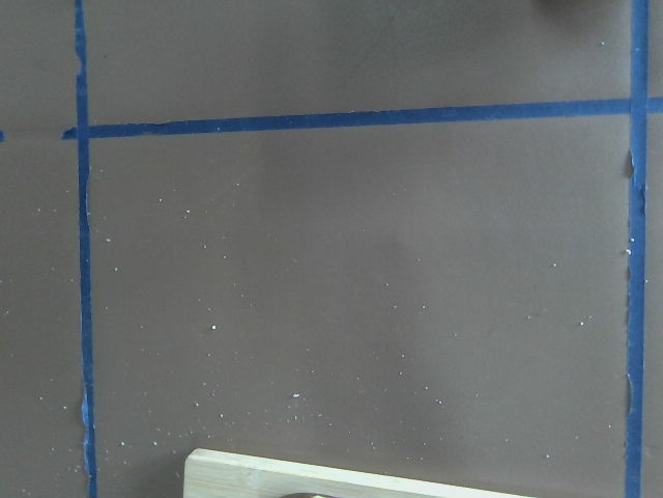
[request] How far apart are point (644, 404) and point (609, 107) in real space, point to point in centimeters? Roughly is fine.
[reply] 20
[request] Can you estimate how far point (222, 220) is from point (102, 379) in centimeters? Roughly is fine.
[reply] 16
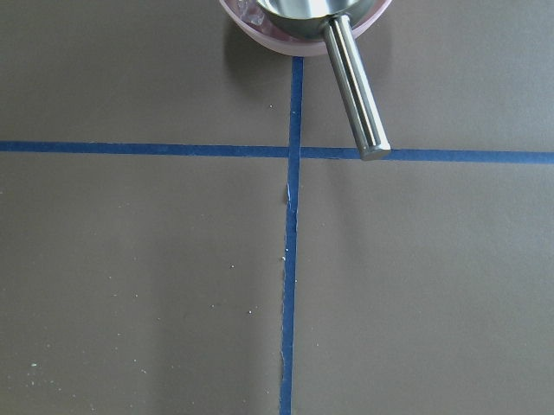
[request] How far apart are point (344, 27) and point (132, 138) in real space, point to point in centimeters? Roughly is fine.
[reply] 22
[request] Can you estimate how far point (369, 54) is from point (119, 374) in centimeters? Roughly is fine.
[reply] 37
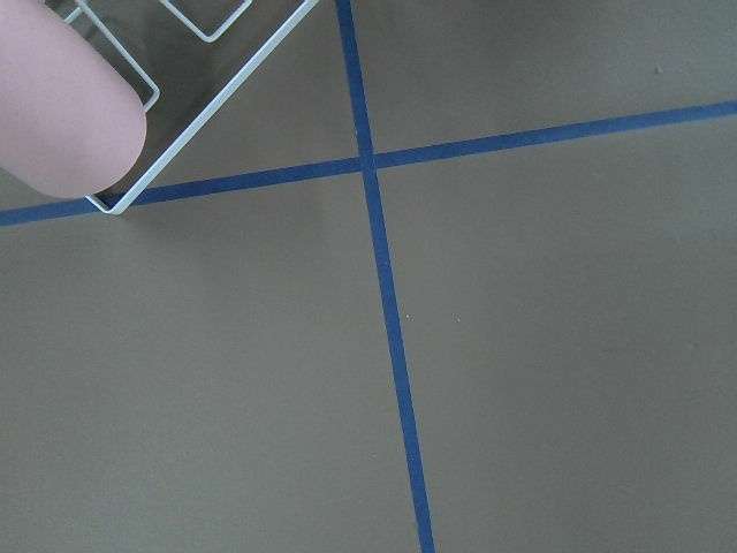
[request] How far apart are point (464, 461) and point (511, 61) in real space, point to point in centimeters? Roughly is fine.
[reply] 27
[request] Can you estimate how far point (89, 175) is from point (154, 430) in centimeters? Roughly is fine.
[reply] 18
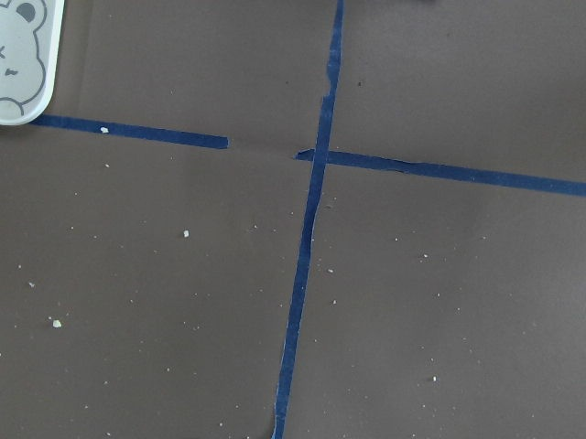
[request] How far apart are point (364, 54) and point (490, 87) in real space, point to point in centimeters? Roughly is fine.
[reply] 9
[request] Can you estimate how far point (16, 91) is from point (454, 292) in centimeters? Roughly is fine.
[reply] 38
